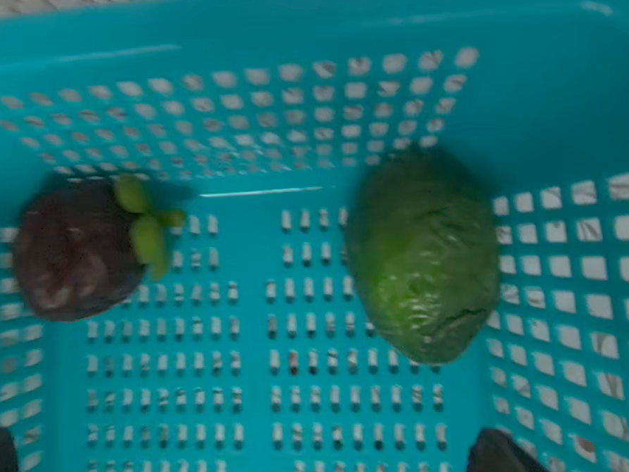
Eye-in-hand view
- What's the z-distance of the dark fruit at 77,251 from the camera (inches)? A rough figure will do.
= 7
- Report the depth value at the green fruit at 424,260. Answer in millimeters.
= 179
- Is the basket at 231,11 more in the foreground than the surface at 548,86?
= Yes.
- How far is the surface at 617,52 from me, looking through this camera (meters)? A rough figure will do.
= 0.13
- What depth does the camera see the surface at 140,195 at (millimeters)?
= 199
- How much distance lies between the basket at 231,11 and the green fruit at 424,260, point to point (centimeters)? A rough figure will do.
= 10
